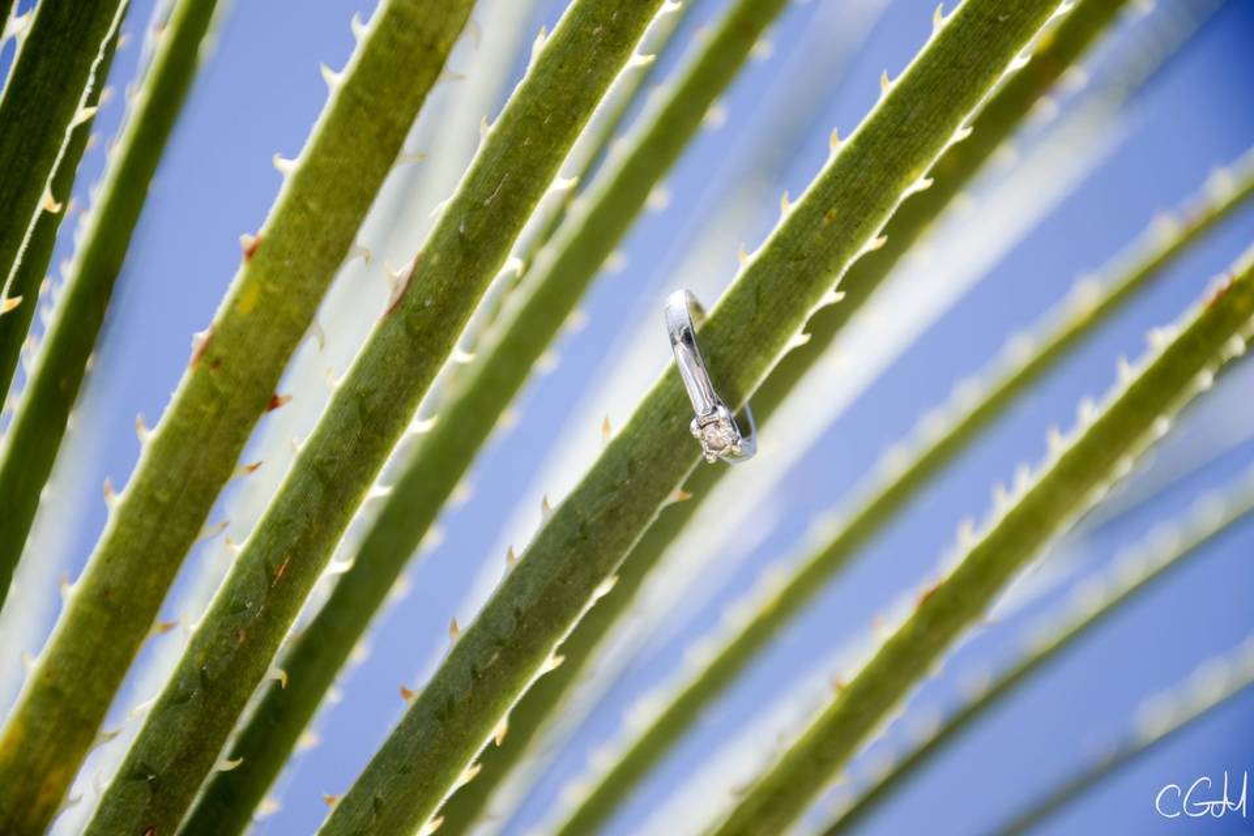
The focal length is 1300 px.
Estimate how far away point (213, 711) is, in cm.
13.4
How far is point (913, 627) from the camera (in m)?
0.136
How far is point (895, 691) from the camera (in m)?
0.136
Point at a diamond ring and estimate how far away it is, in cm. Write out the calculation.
Pixel: (703, 388)
Edges: (670, 294), (734, 463)
Span in the image = √((734 - 670)² + (463 - 294)²) = 181 px
Actual span ≈ 2.1 cm
Distance = focal length × actual span / span in the image = 1300 × 2.1 / 181 = 15.1 cm
